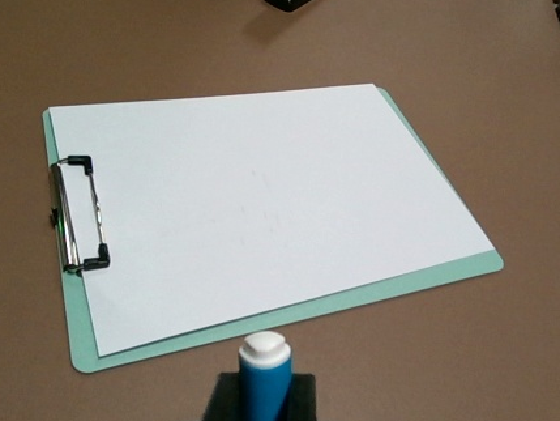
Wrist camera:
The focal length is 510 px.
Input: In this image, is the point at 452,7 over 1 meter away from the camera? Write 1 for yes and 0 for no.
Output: 0
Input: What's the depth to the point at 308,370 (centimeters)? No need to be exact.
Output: Close to 30 centimeters.
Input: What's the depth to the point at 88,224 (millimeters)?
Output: Estimated at 332 millimeters.
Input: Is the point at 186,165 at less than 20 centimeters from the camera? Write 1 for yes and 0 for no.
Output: 0
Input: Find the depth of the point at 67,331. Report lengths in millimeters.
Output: 289 millimeters from the camera.
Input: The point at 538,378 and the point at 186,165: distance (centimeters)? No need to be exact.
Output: I'd say 29 centimeters.
